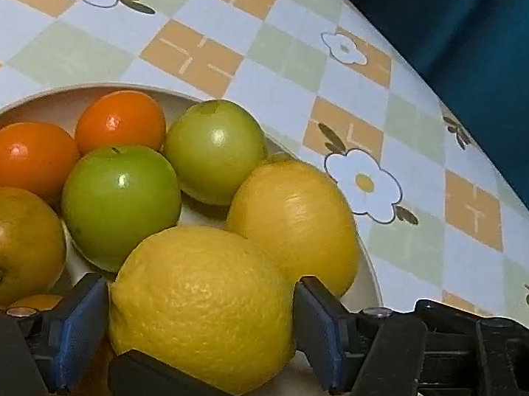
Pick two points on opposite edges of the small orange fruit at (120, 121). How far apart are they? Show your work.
True span: about 3.8 cm
Endpoints: (77, 123), (164, 119)
Span in pixels = sqrt((164 - 77)^2 + (123 - 119)^2) = 87 px
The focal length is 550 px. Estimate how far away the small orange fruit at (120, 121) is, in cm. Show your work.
Distance from the camera = focal length * true span / span in pixels = 550 * 3.8 / 87 = 24.0 cm
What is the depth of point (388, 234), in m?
0.30
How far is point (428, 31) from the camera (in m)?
0.55
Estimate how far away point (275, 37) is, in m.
0.39
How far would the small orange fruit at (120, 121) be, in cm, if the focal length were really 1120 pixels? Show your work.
Distance from the camera = focal length * true span / span in pixels = 1120 * 3.8 / 87 = 48.9 cm
